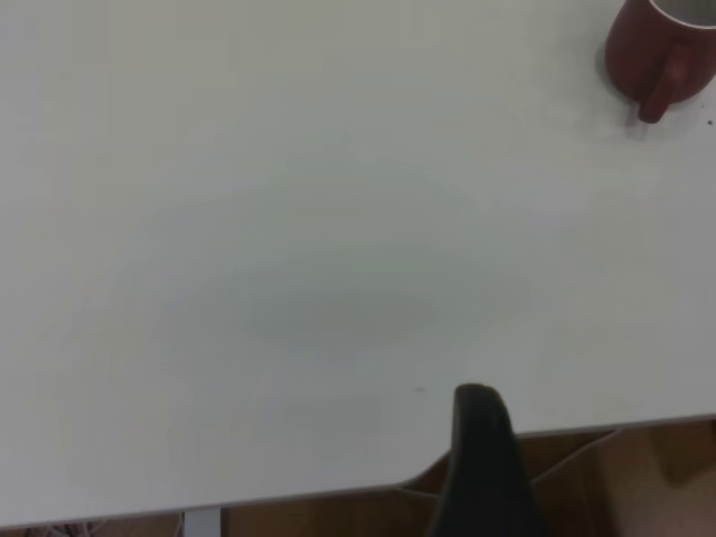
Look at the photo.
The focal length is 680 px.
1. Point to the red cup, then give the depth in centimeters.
(655, 52), 52.8 centimeters
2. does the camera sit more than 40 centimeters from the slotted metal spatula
I don't see the slotted metal spatula anywhere in the frame.
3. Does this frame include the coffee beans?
No.
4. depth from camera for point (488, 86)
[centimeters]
58.6 centimeters.
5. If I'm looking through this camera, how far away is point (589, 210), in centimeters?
53.7 centimeters.
